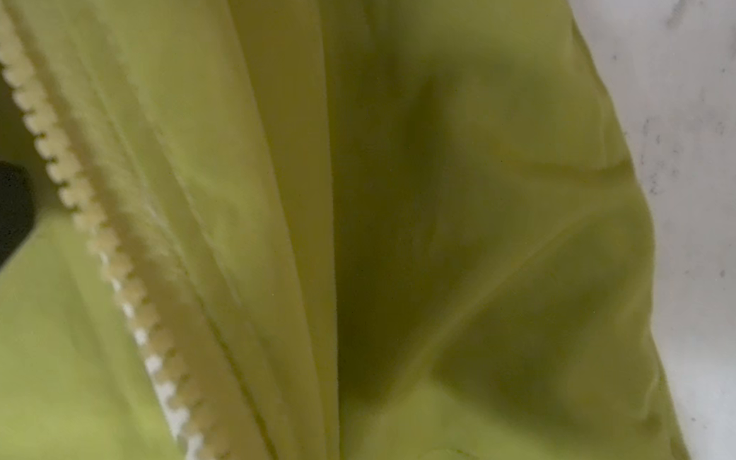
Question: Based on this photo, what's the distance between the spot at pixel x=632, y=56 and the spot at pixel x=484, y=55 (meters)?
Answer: 0.050 metres

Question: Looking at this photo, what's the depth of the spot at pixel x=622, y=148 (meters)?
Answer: 0.155 metres

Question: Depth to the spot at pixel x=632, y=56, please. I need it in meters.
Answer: 0.162 metres

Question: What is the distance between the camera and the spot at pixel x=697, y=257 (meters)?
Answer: 0.163 metres

